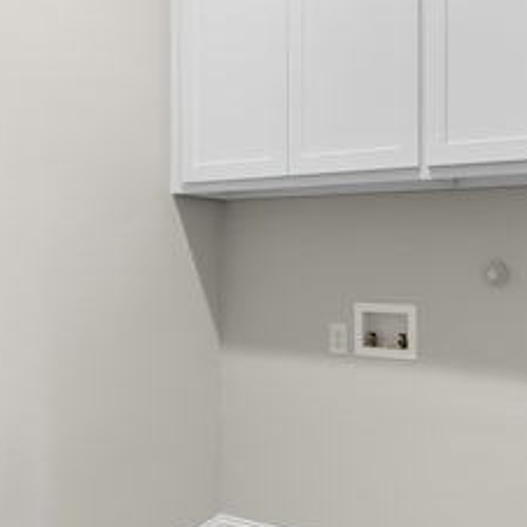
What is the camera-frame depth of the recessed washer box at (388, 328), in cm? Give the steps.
Edges: (352, 332), (417, 332)
Physical size across the view ≈ 23.0 cm
Size in the image = 417 − 352 = 65 px
Focal length ≈ 590 px
Depth = focal length × physical size ÷ size in the image = 590 × 23.0 ÷ 65 = 208.8 cm
